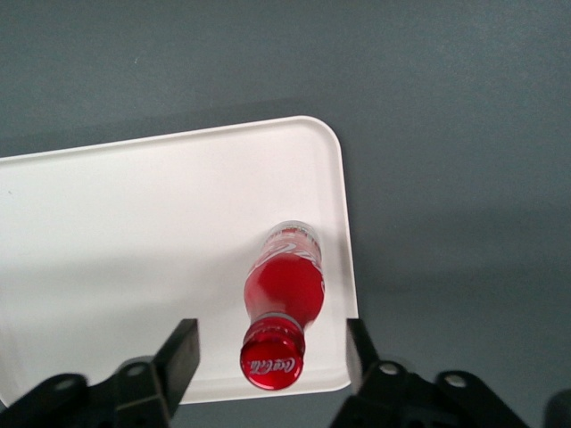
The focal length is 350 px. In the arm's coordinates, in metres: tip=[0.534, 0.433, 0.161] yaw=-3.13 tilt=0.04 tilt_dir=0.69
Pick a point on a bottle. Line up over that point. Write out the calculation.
Bottle: pixel (284, 289)
Where the gripper would land: (268, 332)
Offset right in the picture ≈ 0.005 m
Offset up in the picture ≈ 0.006 m
Picture right, in the arm's axes = (cos(yaw), sin(yaw)) = (cos(-3.13), sin(-3.13)) = (-1.000, -0.012)
Picture up, in the arm's axes = (-sin(yaw), cos(yaw)) = (0.012, -1.000)
Move = offset right * picture right + offset up * picture up = 0.005 * (-1.000, -0.012) + 0.006 * (0.012, -1.000) = (-0.005, -0.006) m
Target = tip + move = (0.534, 0.433) + (-0.005, -0.006) = (0.529, 0.427) m
Length of the move = sqrt((-0.005)^2 + (-0.006)^2) = 0.008 m
Lined up before the move (within 0.02 m)? 0.008 < 0.02, so yes
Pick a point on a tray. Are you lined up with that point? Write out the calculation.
Tray: pixel (131, 236)
Where the gripper would land: (268, 332)
Offset right in the picture ≈ -0.149 m
Offset up in the picture ≈ 0.008 m
Picture right, in the arm's axes = (cos(yaw), sin(yaw)) = (cos(-3.13), sin(-3.13)) = (-1.000, -0.012)
Picture up, in the arm's axes = (-sin(yaw), cos(yaw)) = (0.012, -1.000)
Move = offset right * picture right + offset up * picture up = -0.149 * (-1.000, -0.012) + 0.008 * (0.012, -1.000) = (0.149, -0.006) m
Target = tip + move = (0.534, 0.433) + (0.149, -0.006) = (0.683, 0.427) m
Length of the move = sqrt(0.149^2 + (-0.006)^2) = 0.149 m
Lined up (within 0.02 m)? 0.149 >= 0.02, so no
